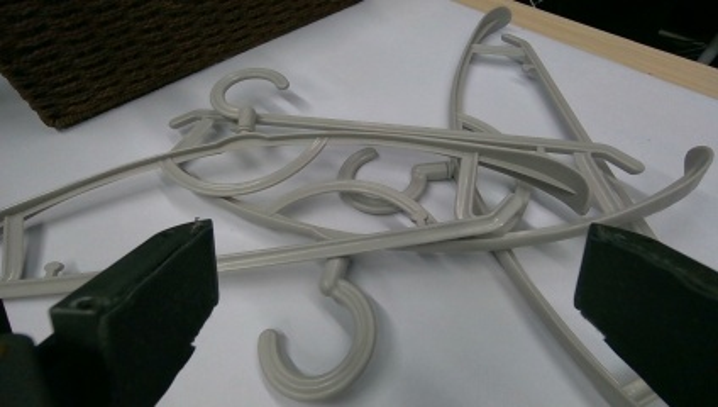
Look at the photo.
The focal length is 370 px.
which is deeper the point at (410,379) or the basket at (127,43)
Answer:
The basket at (127,43) is farther.
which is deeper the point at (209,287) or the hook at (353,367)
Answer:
The hook at (353,367) is farther.
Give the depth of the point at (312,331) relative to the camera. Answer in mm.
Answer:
Roughly 206mm.
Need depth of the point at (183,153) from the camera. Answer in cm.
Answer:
Roughly 28.7cm from the viewpoint.
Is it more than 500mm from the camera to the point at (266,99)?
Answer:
no
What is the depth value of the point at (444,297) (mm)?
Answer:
About 215mm from the camera.
